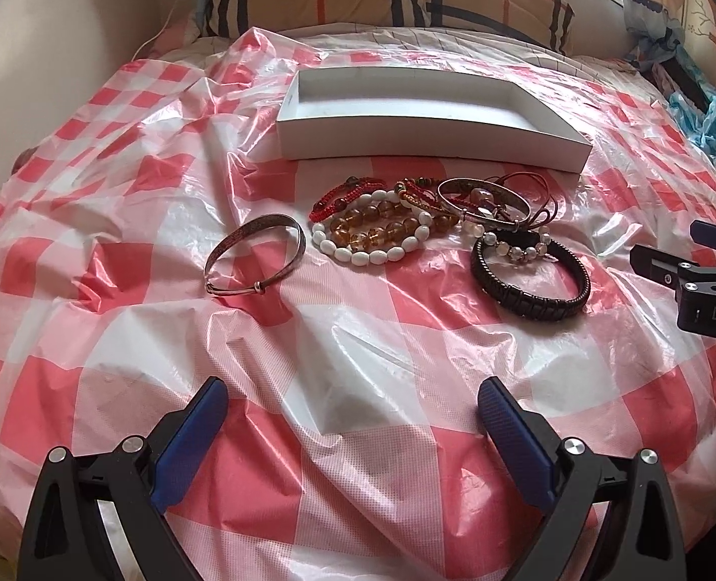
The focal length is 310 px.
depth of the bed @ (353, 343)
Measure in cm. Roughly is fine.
12
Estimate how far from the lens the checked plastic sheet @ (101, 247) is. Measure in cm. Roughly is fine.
16
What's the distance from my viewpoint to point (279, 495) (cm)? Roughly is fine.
9
